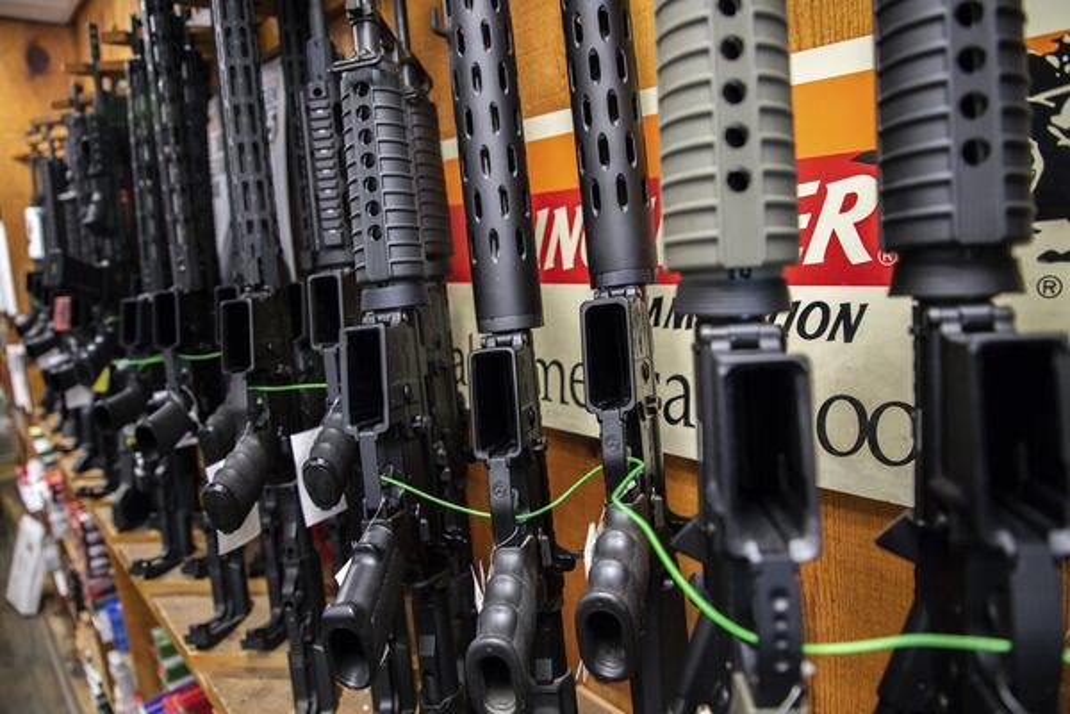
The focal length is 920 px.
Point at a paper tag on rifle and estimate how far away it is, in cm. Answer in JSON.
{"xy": [307, 502], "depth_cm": 79.4}
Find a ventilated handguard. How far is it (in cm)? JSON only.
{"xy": [380, 186], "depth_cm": 64.6}
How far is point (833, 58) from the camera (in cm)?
56.1
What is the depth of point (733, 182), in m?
0.412
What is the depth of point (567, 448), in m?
0.789
